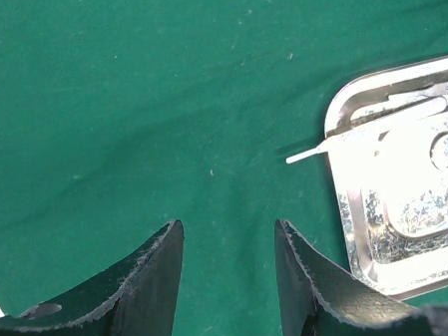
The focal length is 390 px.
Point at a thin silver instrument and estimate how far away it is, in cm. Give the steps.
Position in the image: (431, 107)
Opposite edges: (286, 160), (446, 101)
Size in pixels = sqrt((446 - 286)**2 + (160 - 101)**2) = 171 px
True size ~ 12.0 cm
Depth = focal length * true size / size in pixels = 390 * 12.0 / 171 = 27.4 cm
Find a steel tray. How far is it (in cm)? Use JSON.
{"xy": [407, 211], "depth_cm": 28.1}
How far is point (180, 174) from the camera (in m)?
0.252
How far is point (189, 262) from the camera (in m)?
0.262
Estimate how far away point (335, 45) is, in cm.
25.3
